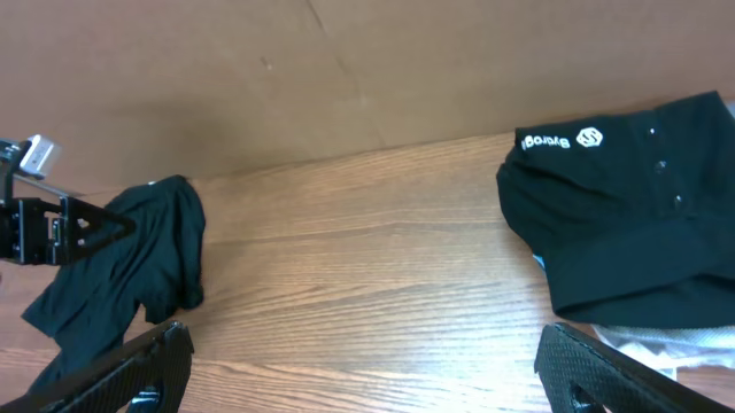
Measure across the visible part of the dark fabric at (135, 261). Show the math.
Real span ≈ 41.3 cm
Edge pixels: (26, 321), (203, 225)
Span in the image = sqrt((203 - 26)^2 + (321 - 225)^2) = 201 px
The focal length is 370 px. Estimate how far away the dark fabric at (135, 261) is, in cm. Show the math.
Distance = focal length * real span / span in the image = 370 * 41.3 / 201 = 76.0 cm
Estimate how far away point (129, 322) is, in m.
0.69
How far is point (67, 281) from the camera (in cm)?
77.1
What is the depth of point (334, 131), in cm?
64.7
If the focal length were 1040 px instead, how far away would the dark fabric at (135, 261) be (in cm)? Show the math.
Distance = focal length * real span / span in the image = 1040 * 41.3 / 201 = 213.7 cm
